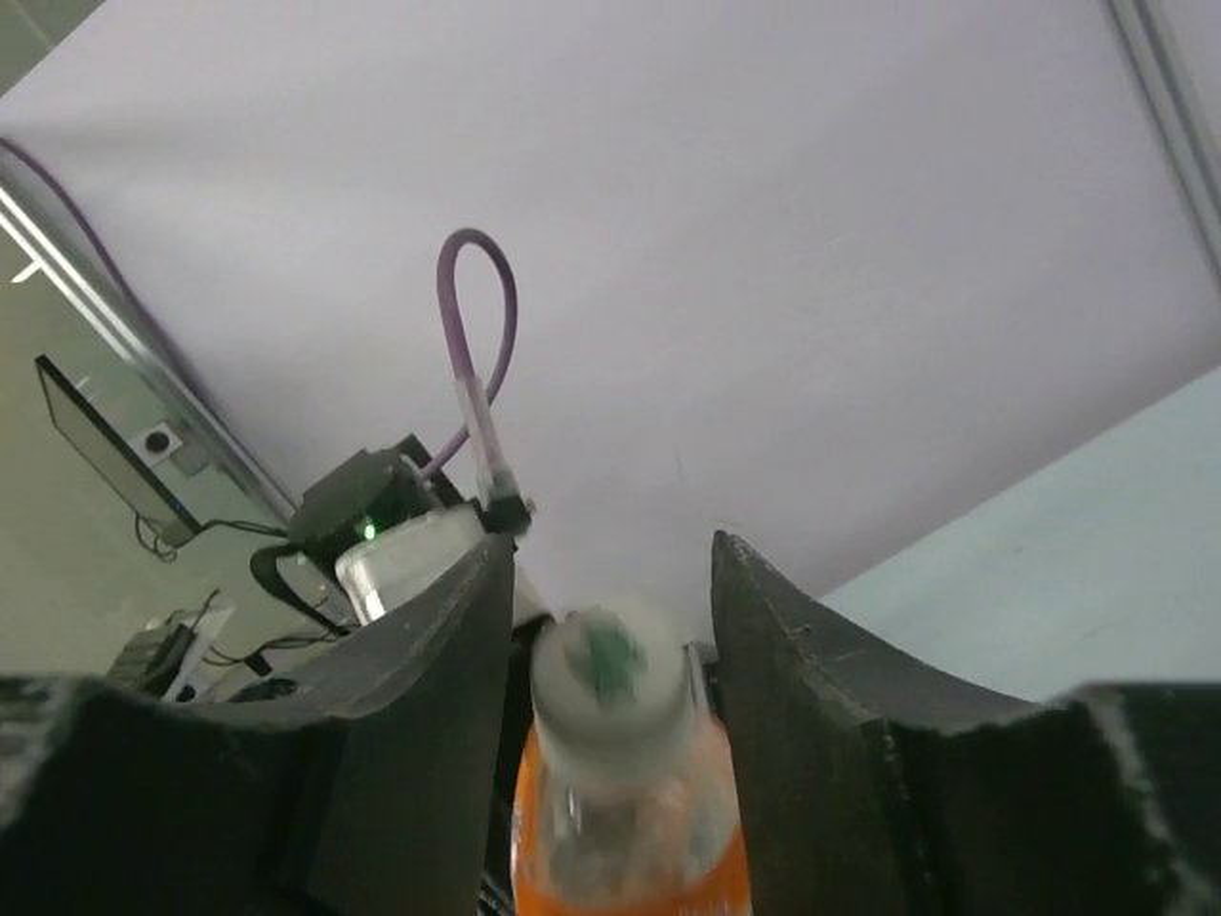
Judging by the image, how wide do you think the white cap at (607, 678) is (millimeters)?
About 29 millimeters
